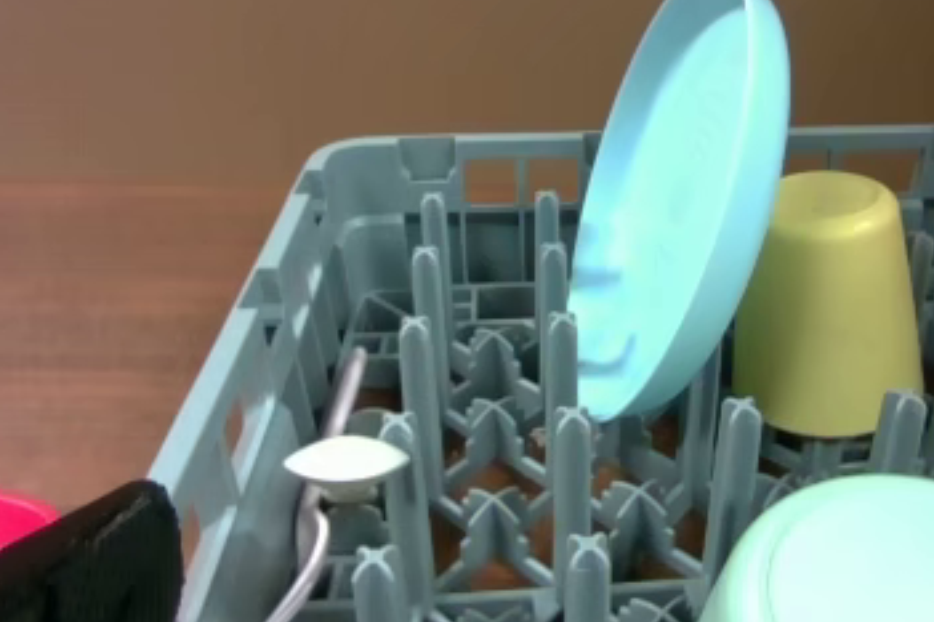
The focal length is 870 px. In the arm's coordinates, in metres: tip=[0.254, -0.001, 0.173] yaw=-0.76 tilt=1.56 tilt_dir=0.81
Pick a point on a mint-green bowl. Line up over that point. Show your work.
Mint-green bowl: pixel (866, 586)
Going straight down, the gripper lands: below the image
Error right in the image: about 0.065 m
Error up in the image: about 0.073 m
Image right, in the arm's axes = (cos(yaw), sin(yaw)) = (cos(-0.76), sin(-0.76)) = (0.725, -0.689)
Image up, in the arm's axes = (-sin(yaw), cos(yaw)) = (0.689, 0.725)
Move = error right * image right + error up * image up = 0.065 * (0.725, -0.689) + 0.073 * (0.689, 0.725) = (0.097, 0.008) m
New position = tip + move = (0.254, -0.001) + (0.097, 0.008) = (0.351, 0.007) m
Distance to move = sqrt(0.097^2 + 0.008^2) = 0.097 m
Already lined up (within 0.02 m)? 0.097 >= 0.02, so no
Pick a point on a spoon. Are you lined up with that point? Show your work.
Spoon: pixel (339, 458)
Going straight down, the gripper lands: below the image
Error right in the image: about -0.063 m
Error up in the image: about 0.101 m
Image right, in the arm's axes = (cos(yaw), sin(yaw)) = (cos(-0.76), sin(-0.76)) = (0.725, -0.689)
Image up, in the arm's axes = (-sin(yaw), cos(yaw)) = (0.689, 0.725)
Move = error right * image right + error up * image up = -0.063 * (0.725, -0.689) + 0.101 * (0.689, 0.725) = (0.024, 0.117) m
New position = tip + move = (0.254, -0.001) + (0.024, 0.117) = (0.278, 0.116) m
Distance to move = sqrt(0.024^2 + 0.117^2) = 0.119 m
Lined up (within 0.02 m)? 0.119 >= 0.02, so no
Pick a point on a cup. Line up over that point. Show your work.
Cup: pixel (828, 309)
Going straight down, the gripper lands: below the image
Error right in the image: about 0.086 m
Error up in the image: about 0.195 m
Image right, in the arm's axes = (cos(yaw), sin(yaw)) = (cos(-0.76), sin(-0.76)) = (0.725, -0.689)
Image up, in the arm's axes = (-sin(yaw), cos(yaw)) = (0.689, 0.725)
Move = error right * image right + error up * image up = 0.086 * (0.725, -0.689) + 0.195 * (0.689, 0.725) = (0.197, 0.082) m
New position = tip + move = (0.254, -0.001) + (0.197, 0.082) = (0.451, 0.081) m
Distance to move = sqrt(0.197^2 + 0.082^2) = 0.213 m
Already lined up (within 0.02 m)? 0.213 >= 0.02, so no
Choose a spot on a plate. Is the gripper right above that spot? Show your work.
Plate: pixel (677, 190)
Going straight down, the gripper lands: below the image
Error right in the image: about 0.039 m
Error up in the image: about 0.287 m
Image right, in the arm's axes = (cos(yaw), sin(yaw)) = (cos(-0.76), sin(-0.76)) = (0.725, -0.689)
Image up, in the arm's axes = (-sin(yaw), cos(yaw)) = (0.689, 0.725)
Move = error right * image right + error up * image up = 0.039 * (0.725, -0.689) + 0.287 * (0.689, 0.725) = (0.226, 0.181) m
New position = tip + move = (0.254, -0.001) + (0.226, 0.181) = (0.480, 0.180) m
Distance to move = sqrt(0.226^2 + 0.181^2) = 0.290 m
Lined up (within 0.02 m)? 0.290 >= 0.02, so no
